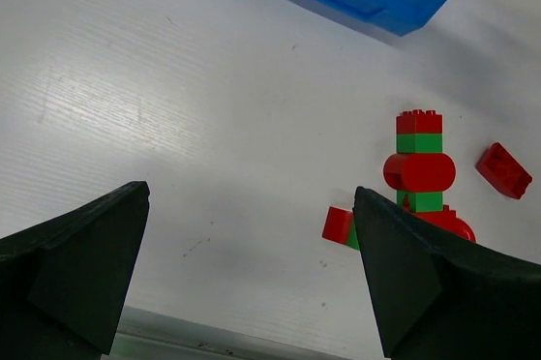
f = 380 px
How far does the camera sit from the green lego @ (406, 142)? 37.7 centimeters.
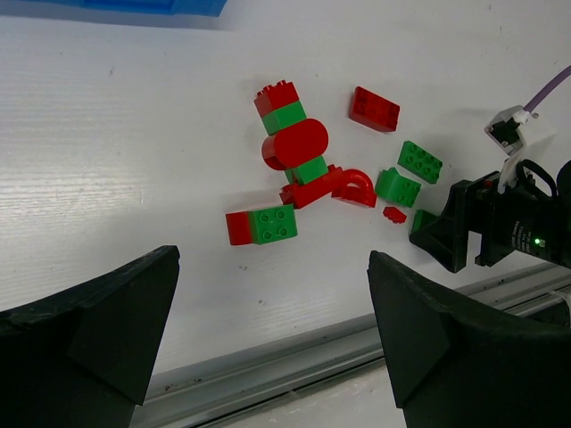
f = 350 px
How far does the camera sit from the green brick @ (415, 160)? 43.8 centimeters.
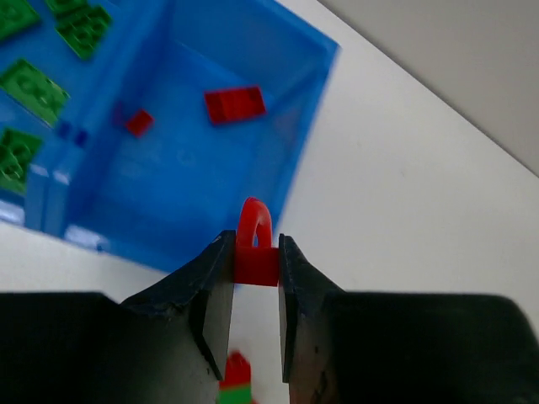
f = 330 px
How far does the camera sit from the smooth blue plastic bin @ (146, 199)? 32.2 centimeters.
